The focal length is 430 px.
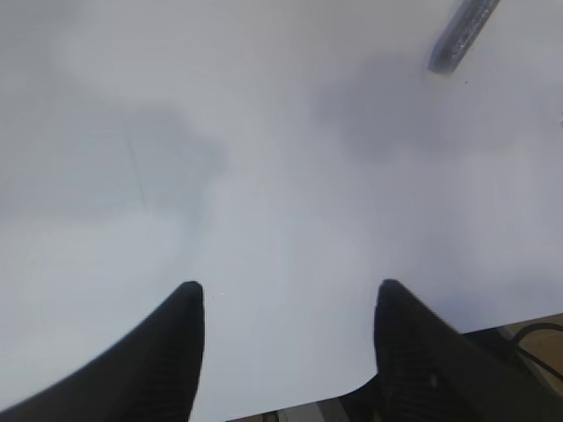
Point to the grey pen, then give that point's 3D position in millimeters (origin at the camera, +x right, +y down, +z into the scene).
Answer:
(462, 35), at (114, -102, 276)

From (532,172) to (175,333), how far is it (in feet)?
0.929

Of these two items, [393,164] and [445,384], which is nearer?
[445,384]

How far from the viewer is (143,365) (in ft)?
0.256

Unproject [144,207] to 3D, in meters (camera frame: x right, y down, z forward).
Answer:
(-0.084, 0.006, 0.265)

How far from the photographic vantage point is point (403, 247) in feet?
0.939

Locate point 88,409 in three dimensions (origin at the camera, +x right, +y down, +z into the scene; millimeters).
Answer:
(-28, 31, 64)

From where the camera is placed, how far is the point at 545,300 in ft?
0.985

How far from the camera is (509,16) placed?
29.0cm

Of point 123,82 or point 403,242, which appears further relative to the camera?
point 403,242

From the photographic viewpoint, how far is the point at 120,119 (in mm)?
261

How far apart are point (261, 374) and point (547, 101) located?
0.262 metres

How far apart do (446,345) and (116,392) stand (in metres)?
0.060

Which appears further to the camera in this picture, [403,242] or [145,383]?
[403,242]

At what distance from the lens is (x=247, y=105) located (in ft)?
0.886

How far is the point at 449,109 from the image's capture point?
286mm

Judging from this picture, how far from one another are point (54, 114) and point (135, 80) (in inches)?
2.00

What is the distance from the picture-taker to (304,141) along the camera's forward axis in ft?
0.903
